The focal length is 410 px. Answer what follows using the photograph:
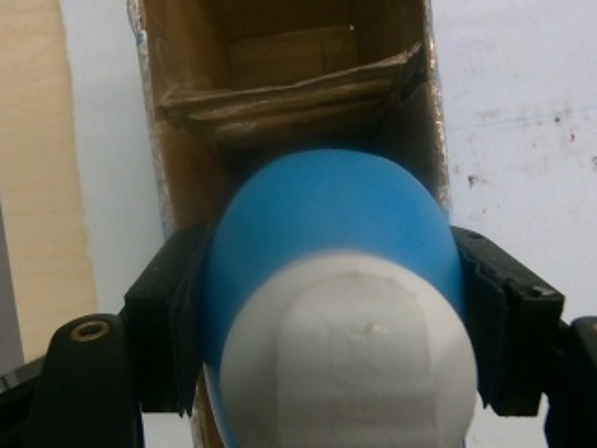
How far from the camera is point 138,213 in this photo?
0.324 metres

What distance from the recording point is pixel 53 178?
0.340 metres

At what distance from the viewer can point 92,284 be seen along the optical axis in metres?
0.338

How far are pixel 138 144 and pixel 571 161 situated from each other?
332mm

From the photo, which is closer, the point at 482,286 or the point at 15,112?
the point at 482,286

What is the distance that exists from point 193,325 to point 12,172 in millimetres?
354

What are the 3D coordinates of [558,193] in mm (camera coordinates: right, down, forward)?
(193, -23, 306)

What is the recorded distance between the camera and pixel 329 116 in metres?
0.208

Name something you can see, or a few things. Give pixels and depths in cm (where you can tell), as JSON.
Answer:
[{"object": "bottle", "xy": [327, 219]}, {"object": "white cap", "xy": [349, 359], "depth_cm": 5.7}]

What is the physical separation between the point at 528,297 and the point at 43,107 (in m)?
0.389

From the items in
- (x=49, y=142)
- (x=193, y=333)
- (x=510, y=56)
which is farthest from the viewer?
(x=49, y=142)

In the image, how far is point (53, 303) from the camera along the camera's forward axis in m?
0.343

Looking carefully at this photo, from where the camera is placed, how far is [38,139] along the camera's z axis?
341mm

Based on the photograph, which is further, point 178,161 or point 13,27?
point 13,27

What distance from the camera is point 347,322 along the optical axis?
0.194 ft

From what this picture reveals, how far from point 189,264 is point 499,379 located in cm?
6.7

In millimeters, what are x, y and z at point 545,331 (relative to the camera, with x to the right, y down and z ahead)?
(46, 20, 77)

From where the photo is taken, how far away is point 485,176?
1.009 feet
